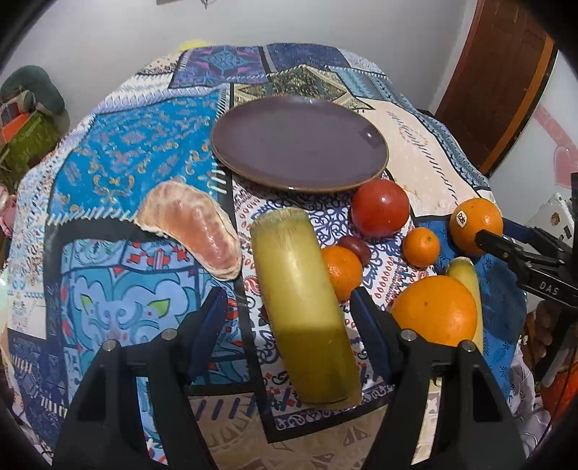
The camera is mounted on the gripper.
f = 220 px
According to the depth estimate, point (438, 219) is 20 cm from the camera.
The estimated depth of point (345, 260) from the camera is 14 cm.
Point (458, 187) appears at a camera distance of 24 cm.
